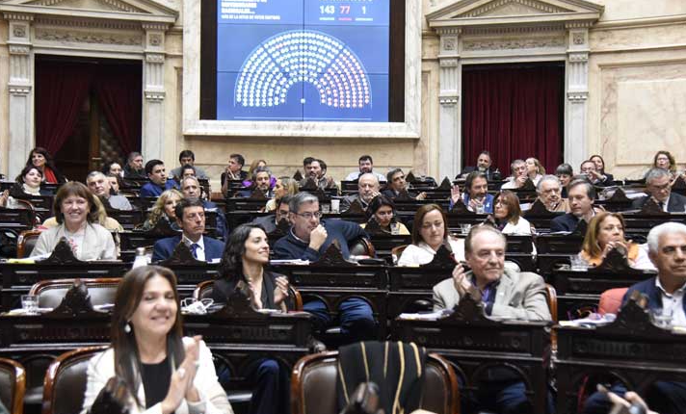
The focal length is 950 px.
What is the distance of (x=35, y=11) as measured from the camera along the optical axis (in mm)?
12984

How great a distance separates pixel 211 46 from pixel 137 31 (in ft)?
3.67

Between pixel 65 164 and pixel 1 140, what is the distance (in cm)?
163

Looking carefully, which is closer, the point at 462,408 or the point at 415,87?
the point at 462,408

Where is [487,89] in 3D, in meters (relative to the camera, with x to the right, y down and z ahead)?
(2.18, -1.79, 14.34)

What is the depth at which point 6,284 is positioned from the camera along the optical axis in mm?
5455

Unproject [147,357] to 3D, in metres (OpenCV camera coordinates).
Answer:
(-0.67, 0.52, 3.26)

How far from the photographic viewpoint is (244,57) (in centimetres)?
1355

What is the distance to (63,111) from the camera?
1422 cm

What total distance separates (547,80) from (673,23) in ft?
6.90

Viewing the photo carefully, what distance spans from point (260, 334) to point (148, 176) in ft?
23.2

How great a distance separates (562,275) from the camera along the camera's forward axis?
17.0ft

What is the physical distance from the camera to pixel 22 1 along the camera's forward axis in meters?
12.9

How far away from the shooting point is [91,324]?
432 centimetres

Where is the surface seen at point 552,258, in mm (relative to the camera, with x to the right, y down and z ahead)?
(1430, 352, 6470)

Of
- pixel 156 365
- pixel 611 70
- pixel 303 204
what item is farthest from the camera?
pixel 611 70

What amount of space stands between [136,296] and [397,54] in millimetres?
10792

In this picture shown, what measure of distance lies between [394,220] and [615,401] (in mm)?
5105

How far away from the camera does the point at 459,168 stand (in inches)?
544

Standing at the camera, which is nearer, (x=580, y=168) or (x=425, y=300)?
(x=425, y=300)

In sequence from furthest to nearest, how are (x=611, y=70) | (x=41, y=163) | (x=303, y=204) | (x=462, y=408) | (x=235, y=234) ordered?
(x=611, y=70) → (x=41, y=163) → (x=303, y=204) → (x=235, y=234) → (x=462, y=408)

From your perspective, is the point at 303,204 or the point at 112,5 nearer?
the point at 303,204

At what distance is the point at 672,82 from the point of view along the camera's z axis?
12.7 metres
